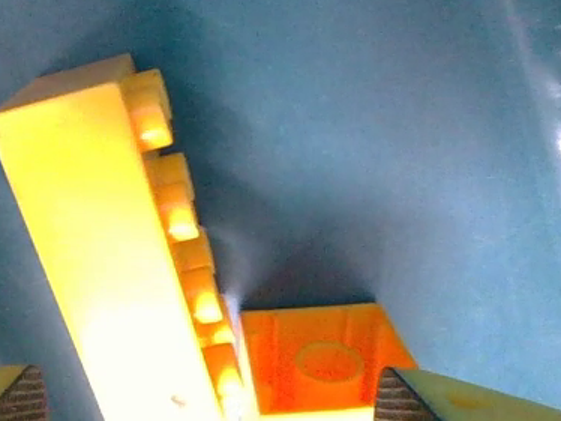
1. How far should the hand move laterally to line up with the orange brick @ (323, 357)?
right 2.2 centimetres
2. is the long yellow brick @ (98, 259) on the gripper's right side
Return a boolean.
false
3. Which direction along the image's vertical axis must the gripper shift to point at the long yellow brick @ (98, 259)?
up
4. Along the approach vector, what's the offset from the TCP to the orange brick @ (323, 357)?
around 1.9 centimetres
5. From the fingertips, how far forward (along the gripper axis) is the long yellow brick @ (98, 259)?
around 1.1 centimetres
